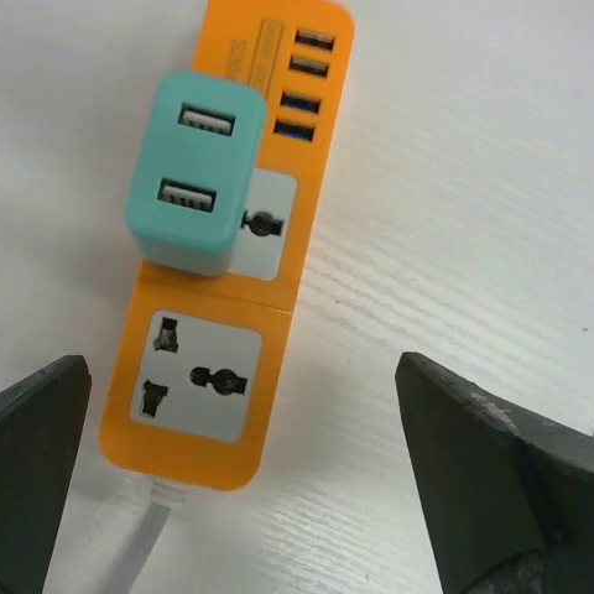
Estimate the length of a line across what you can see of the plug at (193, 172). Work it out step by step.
Actual size ≈ 2.5 cm
Edges: (139, 159), (248, 186)
Apparent size = √((248 − 139)² + (186 − 159)²) = 112 px
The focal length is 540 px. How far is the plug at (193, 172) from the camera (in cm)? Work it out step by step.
Depth = focal length × actual size ÷ apparent size = 540 × 2.5 ÷ 112 = 12.1 cm
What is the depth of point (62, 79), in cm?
19.6
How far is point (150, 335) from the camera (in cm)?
15.9
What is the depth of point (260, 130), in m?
0.121
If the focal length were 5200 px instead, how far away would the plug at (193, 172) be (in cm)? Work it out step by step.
Depth = focal length × actual size ÷ apparent size = 5200 × 2.5 ÷ 112 = 116.1 cm
